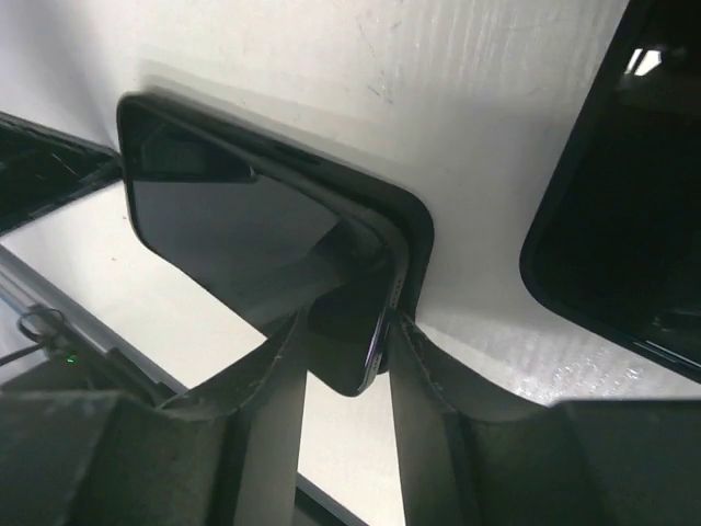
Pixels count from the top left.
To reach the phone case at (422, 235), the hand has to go right.
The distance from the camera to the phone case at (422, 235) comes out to 12.8 centimeters.
